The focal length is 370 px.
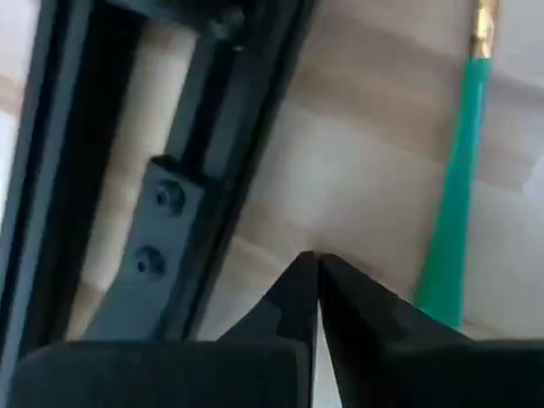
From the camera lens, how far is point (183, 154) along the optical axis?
0.100 metres

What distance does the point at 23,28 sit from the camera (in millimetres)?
137

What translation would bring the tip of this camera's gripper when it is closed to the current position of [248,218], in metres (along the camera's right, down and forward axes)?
(-0.023, -0.016, 0.008)

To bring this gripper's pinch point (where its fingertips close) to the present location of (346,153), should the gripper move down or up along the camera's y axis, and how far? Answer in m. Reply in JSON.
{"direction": "up", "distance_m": 0.034}

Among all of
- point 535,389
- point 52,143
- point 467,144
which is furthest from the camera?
point 52,143

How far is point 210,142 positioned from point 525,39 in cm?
8.0

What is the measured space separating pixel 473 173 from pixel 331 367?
70 millimetres

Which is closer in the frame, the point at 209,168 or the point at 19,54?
the point at 209,168

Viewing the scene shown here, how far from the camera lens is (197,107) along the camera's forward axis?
0.315ft

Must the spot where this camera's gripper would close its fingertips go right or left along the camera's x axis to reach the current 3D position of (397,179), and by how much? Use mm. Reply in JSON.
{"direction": "right", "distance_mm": 19}

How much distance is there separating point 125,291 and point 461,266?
9.4cm

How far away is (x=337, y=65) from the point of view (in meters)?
0.100

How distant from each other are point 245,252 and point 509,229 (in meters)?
0.075

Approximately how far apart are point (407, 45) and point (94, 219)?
4.52 inches

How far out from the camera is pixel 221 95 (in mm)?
96

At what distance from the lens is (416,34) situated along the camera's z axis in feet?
0.299

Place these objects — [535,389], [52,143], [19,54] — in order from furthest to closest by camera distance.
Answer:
[19,54], [52,143], [535,389]

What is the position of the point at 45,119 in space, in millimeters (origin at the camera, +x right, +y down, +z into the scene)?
(-67, -25, 112)

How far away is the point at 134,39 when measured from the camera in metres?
0.112

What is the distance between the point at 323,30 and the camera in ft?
0.328

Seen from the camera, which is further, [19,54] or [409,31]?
[19,54]

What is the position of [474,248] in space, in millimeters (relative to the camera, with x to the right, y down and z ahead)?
(53, 12, 93)

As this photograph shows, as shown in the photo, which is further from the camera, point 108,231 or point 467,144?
point 108,231

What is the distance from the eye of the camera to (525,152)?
0.085 metres

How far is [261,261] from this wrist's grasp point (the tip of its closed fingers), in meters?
0.021

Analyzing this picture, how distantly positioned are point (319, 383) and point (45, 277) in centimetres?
9.8

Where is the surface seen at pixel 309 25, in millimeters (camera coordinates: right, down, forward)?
(10, -49, 100)
